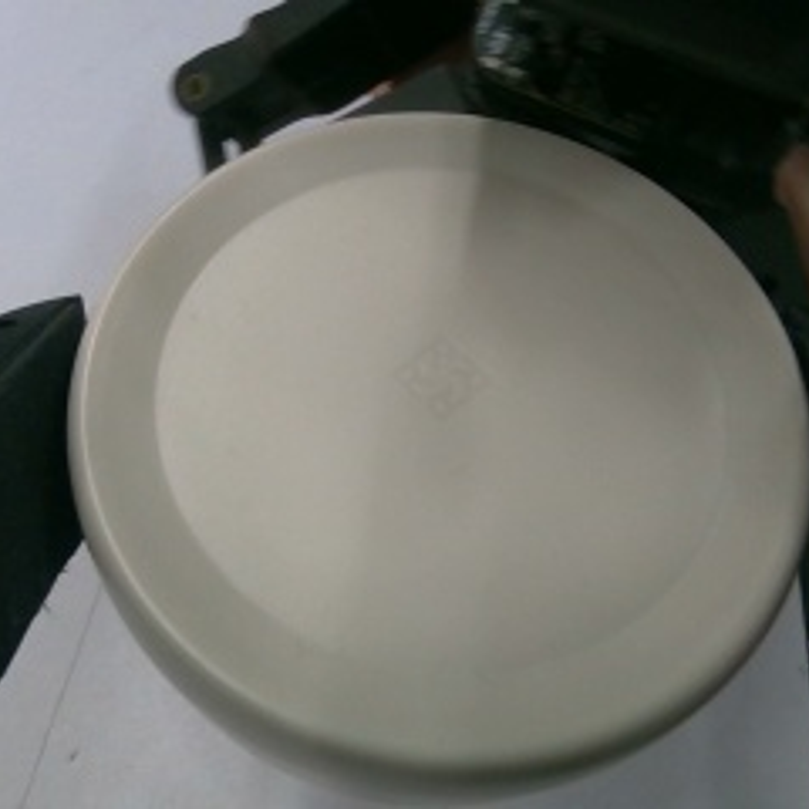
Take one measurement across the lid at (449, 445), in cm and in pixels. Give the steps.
Actual size ≈ 8.2 cm
Endpoints: (85, 533), (793, 363)
Apparent size = √((793 − 85)² + (533 − 363)²) = 728 px
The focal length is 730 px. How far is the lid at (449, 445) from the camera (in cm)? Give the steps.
Depth = focal length × actual size ÷ apparent size = 730 × 8.2 ÷ 728 = 8.2 cm
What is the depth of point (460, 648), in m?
0.071
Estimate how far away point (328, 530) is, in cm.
7.6
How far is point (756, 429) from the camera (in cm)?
8.3
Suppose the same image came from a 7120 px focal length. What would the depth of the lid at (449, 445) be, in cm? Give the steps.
Depth = focal length × actual size ÷ apparent size = 7120 × 8.2 ÷ 728 = 80.2 cm
